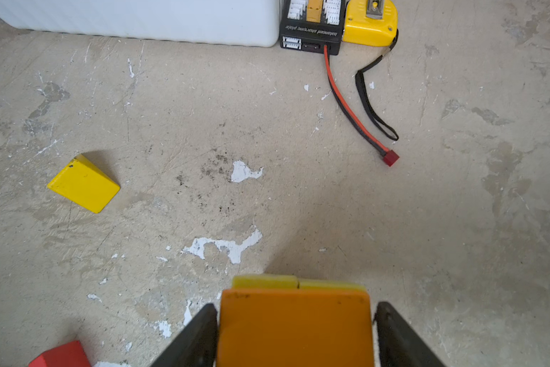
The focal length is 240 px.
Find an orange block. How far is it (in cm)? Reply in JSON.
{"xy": [293, 335], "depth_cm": 8.7}
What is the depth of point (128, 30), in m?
0.26
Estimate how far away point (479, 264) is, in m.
0.21
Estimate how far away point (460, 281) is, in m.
0.21
